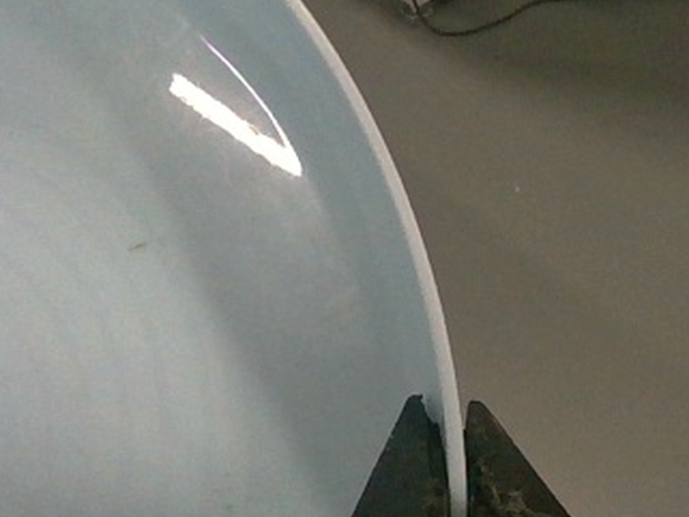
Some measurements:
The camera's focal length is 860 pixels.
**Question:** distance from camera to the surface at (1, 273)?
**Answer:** It's roughly 131 millimetres from the lens.

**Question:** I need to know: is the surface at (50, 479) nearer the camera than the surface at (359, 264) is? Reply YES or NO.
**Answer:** NO

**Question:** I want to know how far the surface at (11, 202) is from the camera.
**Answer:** Around 131 millimetres.

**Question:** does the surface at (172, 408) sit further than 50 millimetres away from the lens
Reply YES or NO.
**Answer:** YES

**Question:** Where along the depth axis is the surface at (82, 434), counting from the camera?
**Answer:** Somewhere near 124 millimetres.

